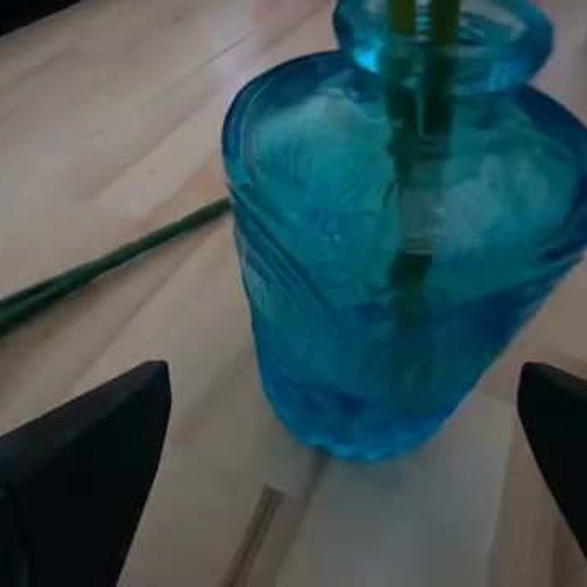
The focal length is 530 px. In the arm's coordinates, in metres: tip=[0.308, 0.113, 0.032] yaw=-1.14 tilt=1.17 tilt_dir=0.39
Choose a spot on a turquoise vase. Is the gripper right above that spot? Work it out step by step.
Turquoise vase: pixel (414, 245)
Spot straight below the gripper: (354, 389)
Offset right in the picture ≈ 0.003 m
Offset up in the picture ≈ -0.003 m
Picture right, in the arm's axes = (cos(yaw), sin(yaw)) = (cos(-1.14), sin(-1.14)) = (0.418, -0.909)
Picture up, in the arm's axes = (-sin(yaw), cos(yaw)) = (0.909, 0.418)
Move = offset right × picture right + offset up × picture up = 0.003 × (0.418, -0.909) + (-0.003) × (0.909, 0.418) = (-0.001, -0.004) m
Target = tip + move = (0.308, 0.113) + (-0.001, -0.004) = (0.307, 0.109) m
Length of the move = √((-0.001)² + (-0.004)²) = 0.004 m
Lined up (within 0.02 m)? 0.004 < 0.02, so yes
